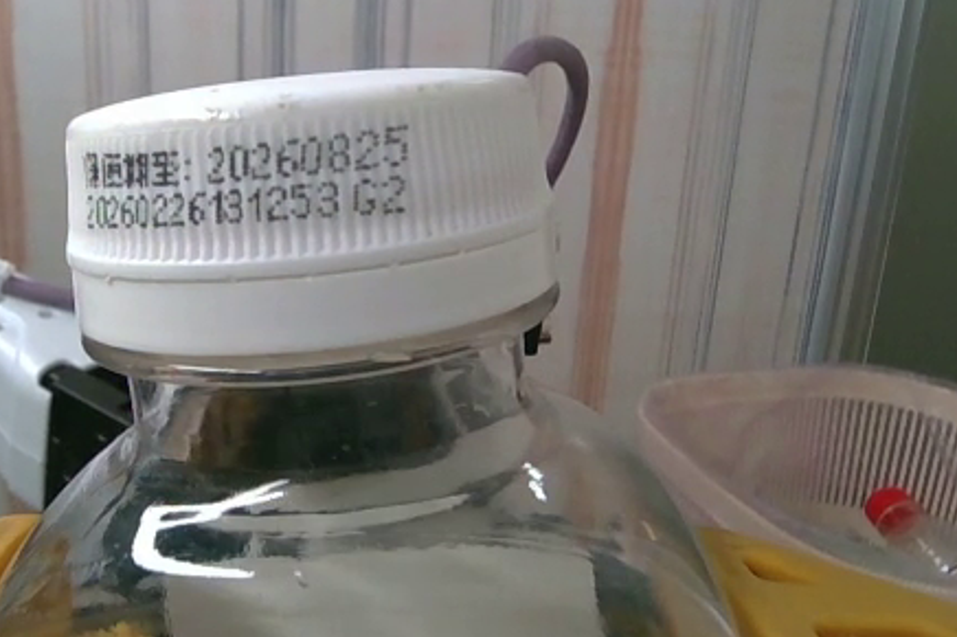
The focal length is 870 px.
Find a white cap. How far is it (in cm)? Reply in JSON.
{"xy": [325, 214], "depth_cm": 7.4}
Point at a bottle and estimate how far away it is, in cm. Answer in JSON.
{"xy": [301, 286], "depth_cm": 7.4}
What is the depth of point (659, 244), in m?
0.805
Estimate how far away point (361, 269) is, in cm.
7.4
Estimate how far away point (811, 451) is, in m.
0.627
